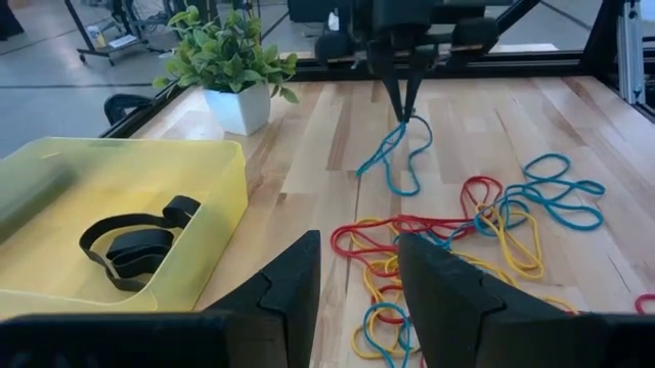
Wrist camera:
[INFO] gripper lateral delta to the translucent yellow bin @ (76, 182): Left: 31.7 cm.
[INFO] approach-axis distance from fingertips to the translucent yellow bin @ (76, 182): 27.5 cm.
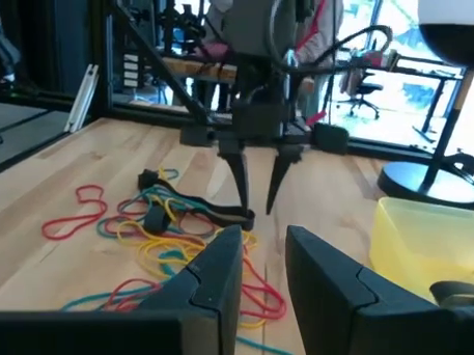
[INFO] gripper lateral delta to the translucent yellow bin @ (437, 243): Right: 22.4 cm.
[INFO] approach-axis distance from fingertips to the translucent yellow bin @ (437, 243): 25.2 cm.
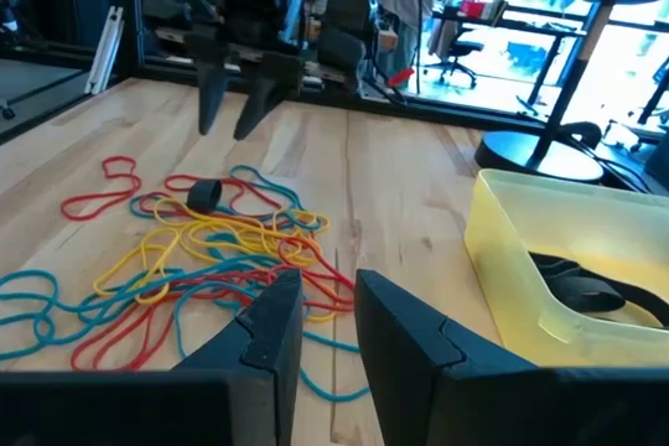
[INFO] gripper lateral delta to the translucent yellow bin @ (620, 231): Right: 29.4 cm.
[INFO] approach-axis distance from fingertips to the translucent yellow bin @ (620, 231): 25.7 cm.
